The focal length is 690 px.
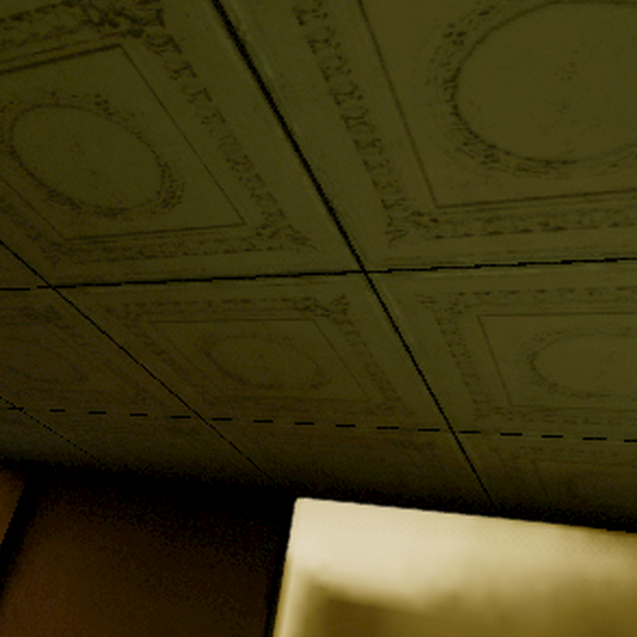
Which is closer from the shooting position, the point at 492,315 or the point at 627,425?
the point at 492,315

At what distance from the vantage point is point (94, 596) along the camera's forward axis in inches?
150

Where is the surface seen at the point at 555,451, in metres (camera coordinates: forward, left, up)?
(2.51, -0.78, -0.41)

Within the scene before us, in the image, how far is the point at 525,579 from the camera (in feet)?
10.4

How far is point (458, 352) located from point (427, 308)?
0.24 m

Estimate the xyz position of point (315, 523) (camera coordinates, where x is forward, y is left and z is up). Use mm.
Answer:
(3591, 34, -939)

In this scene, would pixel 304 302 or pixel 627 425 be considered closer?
pixel 304 302

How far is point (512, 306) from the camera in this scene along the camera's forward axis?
5.71 ft

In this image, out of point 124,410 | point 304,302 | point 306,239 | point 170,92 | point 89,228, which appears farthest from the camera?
point 124,410

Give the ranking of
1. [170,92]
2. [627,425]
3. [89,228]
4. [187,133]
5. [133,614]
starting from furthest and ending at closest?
[133,614], [627,425], [89,228], [187,133], [170,92]

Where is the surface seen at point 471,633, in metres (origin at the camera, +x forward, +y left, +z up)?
(3.16, -0.60, -1.23)

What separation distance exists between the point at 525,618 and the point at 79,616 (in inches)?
85.3

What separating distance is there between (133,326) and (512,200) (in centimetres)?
132

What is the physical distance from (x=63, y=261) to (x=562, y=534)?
2387 mm

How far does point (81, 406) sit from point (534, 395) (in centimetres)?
189

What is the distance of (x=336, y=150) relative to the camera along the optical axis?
1.33m

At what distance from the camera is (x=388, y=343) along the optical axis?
2.03 meters

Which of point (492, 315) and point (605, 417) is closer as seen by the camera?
point (492, 315)

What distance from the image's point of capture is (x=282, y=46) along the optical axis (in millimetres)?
1116

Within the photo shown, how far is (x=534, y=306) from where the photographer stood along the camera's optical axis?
67.9 inches

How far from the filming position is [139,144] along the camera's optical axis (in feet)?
4.62

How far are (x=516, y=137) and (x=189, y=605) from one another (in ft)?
10.1

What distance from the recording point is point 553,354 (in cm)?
192
